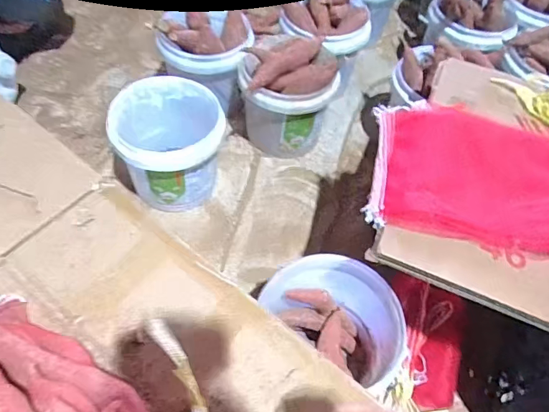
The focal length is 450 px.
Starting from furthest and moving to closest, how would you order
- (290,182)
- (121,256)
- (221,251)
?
(290,182) > (221,251) > (121,256)

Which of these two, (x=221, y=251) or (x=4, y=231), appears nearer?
(x=4, y=231)

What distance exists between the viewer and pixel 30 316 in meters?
0.48

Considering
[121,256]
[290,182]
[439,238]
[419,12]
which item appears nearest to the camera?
[121,256]

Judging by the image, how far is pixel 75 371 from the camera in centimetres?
39.0

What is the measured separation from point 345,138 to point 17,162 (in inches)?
29.31

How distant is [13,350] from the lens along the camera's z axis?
393mm

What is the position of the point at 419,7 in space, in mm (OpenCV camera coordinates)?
(450, -613, 1389)

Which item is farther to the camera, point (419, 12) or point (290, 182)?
point (419, 12)

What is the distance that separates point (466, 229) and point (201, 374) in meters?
0.38

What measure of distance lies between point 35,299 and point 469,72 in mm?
762

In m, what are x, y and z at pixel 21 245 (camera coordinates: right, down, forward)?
(-0.299, 0.047, 0.530)

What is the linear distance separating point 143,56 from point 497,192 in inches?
40.84

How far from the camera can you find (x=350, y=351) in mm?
774

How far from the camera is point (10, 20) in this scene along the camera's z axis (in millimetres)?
1151

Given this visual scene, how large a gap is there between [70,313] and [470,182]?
0.53 meters

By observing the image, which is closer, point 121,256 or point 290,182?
point 121,256

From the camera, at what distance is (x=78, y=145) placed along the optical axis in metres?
1.03

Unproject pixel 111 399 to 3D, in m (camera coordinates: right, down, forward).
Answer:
(-0.136, 0.161, 0.373)

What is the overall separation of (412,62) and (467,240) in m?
0.53

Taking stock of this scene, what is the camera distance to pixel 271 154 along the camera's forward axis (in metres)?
1.07

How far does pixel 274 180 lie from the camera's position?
1.02m

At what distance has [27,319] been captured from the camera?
47.7 centimetres
